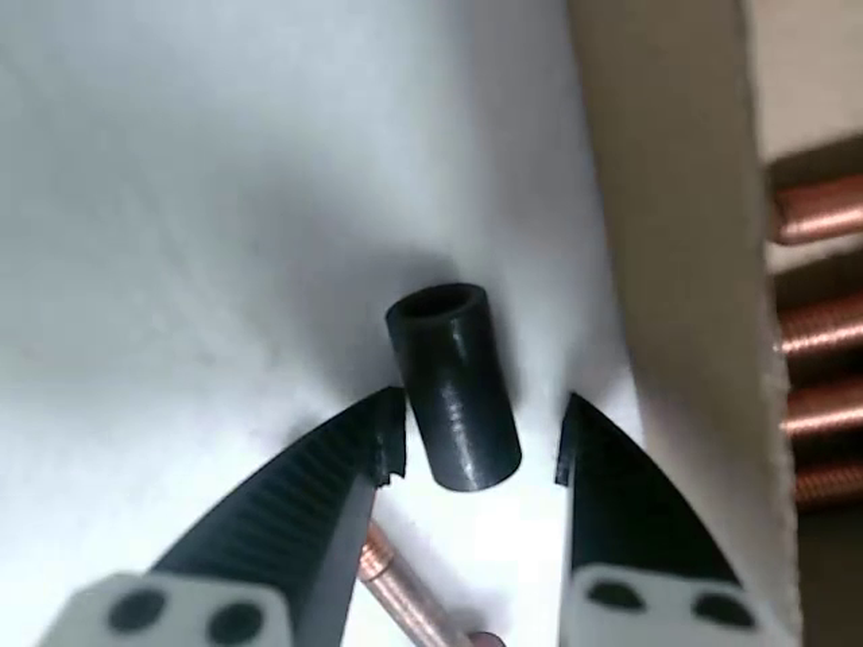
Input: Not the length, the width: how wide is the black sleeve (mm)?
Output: Around 19 mm.
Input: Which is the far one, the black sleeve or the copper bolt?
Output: The copper bolt.
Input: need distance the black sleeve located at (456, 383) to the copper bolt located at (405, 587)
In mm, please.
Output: Around 57 mm.
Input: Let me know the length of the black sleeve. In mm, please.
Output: Around 42 mm.
